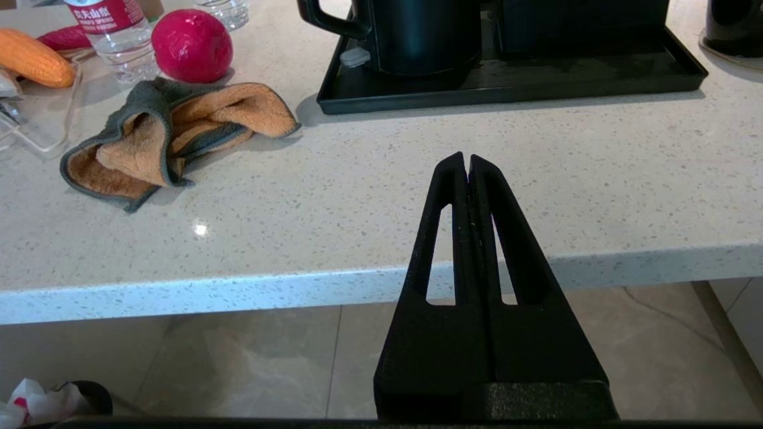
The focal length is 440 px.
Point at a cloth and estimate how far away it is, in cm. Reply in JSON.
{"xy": [182, 120], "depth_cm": 39.9}
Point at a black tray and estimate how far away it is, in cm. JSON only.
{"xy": [636, 64], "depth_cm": 44.0}
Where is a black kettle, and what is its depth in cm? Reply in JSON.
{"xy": [412, 24], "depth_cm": 42.2}
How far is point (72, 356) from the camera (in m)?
1.240
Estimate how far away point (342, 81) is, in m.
0.466
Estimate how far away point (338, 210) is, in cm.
33.8
